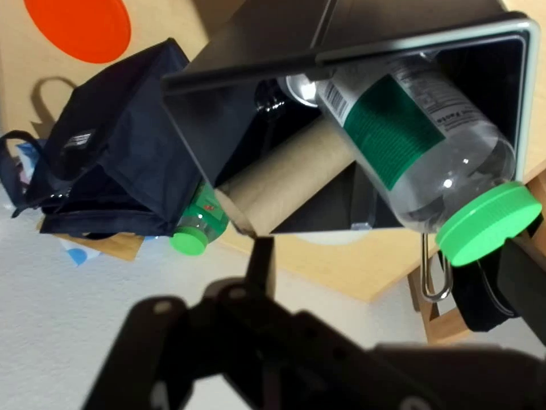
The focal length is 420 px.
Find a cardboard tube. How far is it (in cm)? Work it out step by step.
Pixel: (266, 192)
Endpoints: (270, 154), (303, 203)
Apparent span = sqrt((303 - 270)^2 + (203 - 154)^2) = 59 px
Physical span: about 4.7 cm
Distance from the camera = focal length * physical span / apparent span = 420 * 4.7 / 59 = 33.5 cm
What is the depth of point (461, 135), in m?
0.237
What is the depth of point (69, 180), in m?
0.486
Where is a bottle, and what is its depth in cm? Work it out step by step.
Pixel: (433, 151)
Endpoints: (376, 186), (481, 113)
Apparent span = sqrt((481 - 376)^2 + (186 - 113)^2) = 128 px
Physical span: about 7.6 cm
Distance from the camera = focal length * physical span / apparent span = 420 * 7.6 / 128 = 24.9 cm
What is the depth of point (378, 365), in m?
0.079
